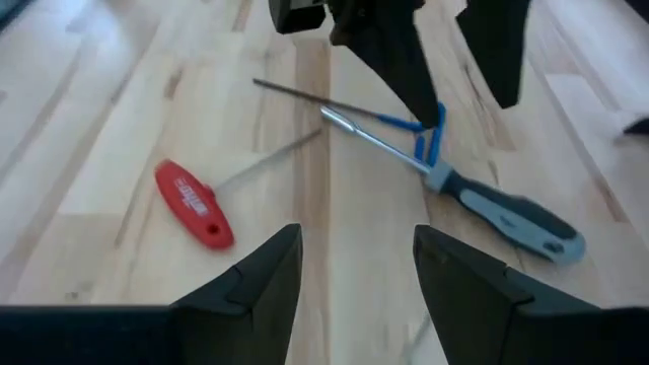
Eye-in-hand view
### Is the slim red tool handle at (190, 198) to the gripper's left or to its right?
left

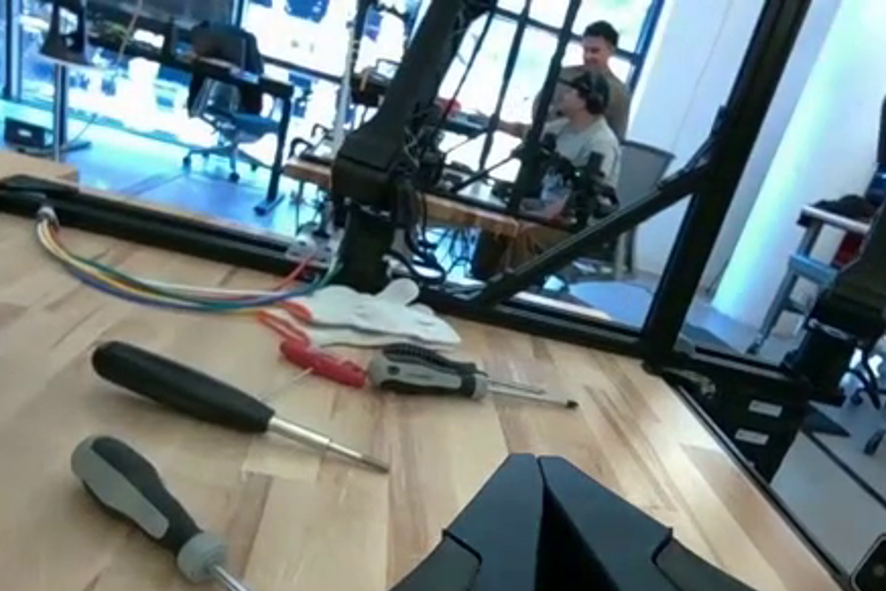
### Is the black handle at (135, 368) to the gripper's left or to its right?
left

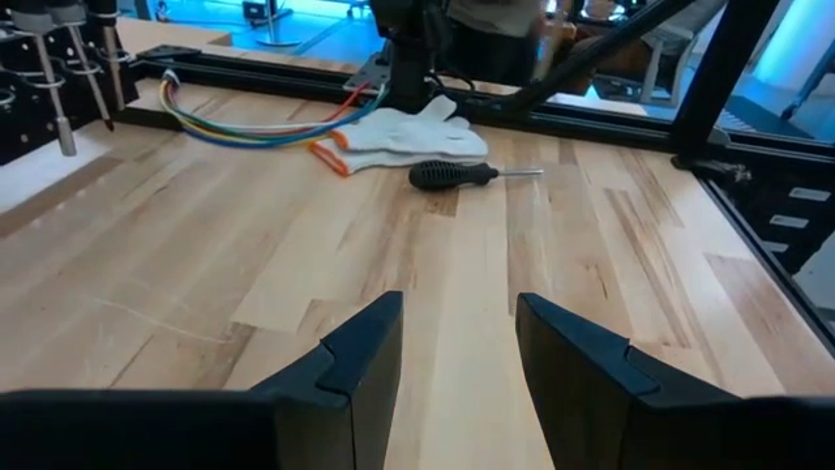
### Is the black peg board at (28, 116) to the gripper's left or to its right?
left

